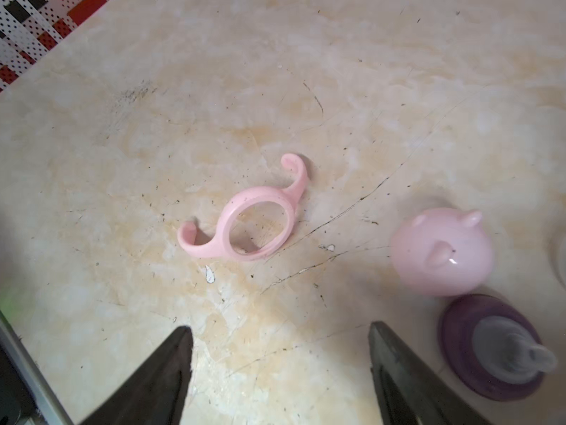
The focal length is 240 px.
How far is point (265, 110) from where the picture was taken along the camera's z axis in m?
0.282

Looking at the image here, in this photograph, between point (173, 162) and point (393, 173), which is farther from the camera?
point (173, 162)

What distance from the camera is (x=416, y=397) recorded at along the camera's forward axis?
66 millimetres

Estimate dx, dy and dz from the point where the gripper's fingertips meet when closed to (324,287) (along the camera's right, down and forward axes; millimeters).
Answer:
(39, 14, 121)

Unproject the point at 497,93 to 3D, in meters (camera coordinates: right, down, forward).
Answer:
(0.235, -0.122, 0.264)

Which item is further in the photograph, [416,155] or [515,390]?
[416,155]

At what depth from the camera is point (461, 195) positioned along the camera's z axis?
23.3 centimetres

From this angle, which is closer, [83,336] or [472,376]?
[472,376]

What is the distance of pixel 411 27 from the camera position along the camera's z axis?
0.301m

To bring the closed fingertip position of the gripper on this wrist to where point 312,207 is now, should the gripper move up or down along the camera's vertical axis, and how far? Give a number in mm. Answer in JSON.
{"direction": "up", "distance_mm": 54}

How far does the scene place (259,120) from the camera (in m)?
0.278

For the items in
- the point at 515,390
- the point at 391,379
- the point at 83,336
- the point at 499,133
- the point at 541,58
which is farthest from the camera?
the point at 541,58

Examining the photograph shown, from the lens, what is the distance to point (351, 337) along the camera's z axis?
0.203 metres

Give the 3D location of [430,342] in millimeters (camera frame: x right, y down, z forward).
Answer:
(121, 99, 199)

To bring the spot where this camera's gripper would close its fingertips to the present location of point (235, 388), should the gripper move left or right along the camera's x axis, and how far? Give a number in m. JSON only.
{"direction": "left", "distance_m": 0.039}

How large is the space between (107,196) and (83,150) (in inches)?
2.99

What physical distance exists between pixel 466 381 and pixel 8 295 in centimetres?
42.7

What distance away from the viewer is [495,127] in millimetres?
252

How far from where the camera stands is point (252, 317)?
8.44 inches

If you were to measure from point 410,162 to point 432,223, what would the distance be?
0.285ft

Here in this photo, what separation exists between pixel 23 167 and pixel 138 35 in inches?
8.92

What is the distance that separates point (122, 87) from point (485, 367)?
46.7 centimetres

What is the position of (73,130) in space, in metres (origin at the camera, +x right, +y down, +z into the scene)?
(-0.271, -0.098, 0.299)

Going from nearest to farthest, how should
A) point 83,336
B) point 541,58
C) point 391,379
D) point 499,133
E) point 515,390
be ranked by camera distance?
point 391,379, point 515,390, point 83,336, point 499,133, point 541,58

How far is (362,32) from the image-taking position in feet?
1.005

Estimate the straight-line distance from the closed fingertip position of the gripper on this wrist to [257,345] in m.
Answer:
0.127

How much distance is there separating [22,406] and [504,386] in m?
0.383
